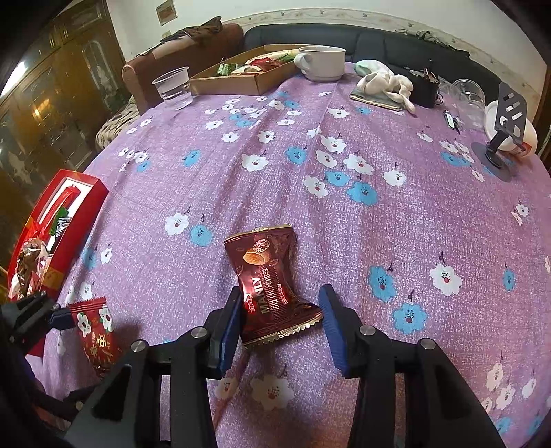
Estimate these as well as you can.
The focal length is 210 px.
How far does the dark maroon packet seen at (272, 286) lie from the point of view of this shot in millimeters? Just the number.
109
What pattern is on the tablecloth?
It has a pattern of scattered flowers.
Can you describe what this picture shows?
A black two-fingered gripper is at a shiny reddish-brown packet on a cloth-covered table, with a wooden tray, a mug and other items around the edges.
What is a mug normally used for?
It is used for drinking hot drinks such as tea or coffee.
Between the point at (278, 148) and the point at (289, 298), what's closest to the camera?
point at (289, 298)
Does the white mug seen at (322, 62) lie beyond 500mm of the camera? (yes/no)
no
